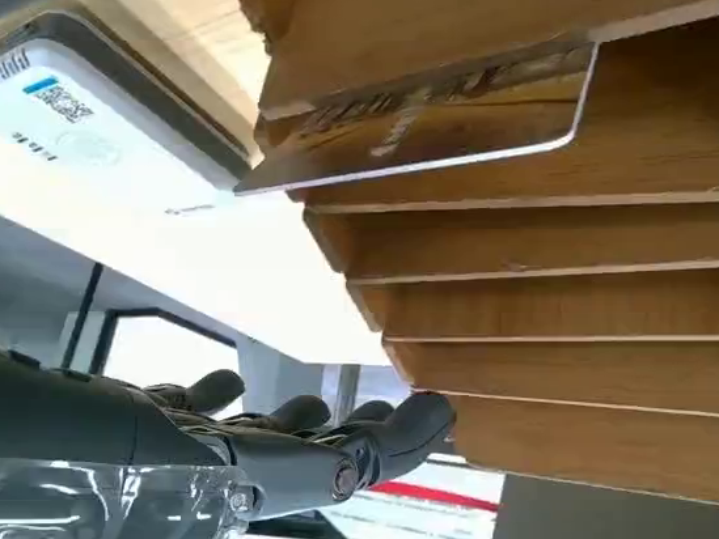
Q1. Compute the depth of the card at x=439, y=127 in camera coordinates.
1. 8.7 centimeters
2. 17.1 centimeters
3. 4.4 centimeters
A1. 1

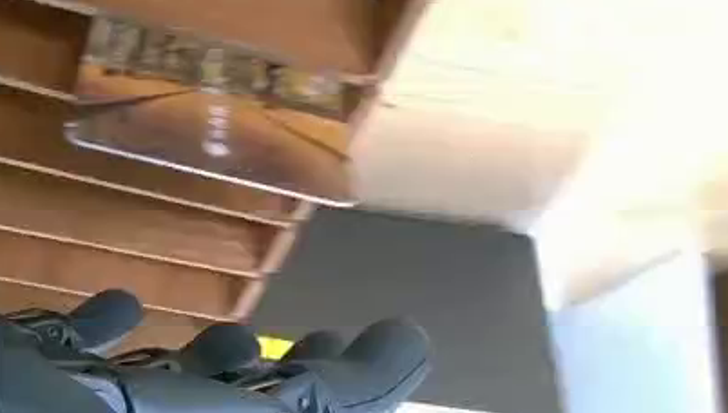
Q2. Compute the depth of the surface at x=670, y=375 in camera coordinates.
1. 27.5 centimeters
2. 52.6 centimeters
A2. 2

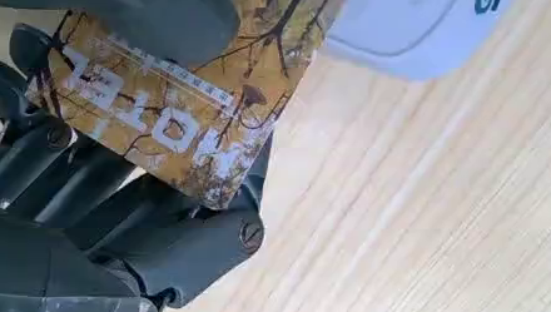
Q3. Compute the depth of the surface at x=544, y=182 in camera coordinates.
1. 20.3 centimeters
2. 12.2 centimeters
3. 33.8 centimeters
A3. 1

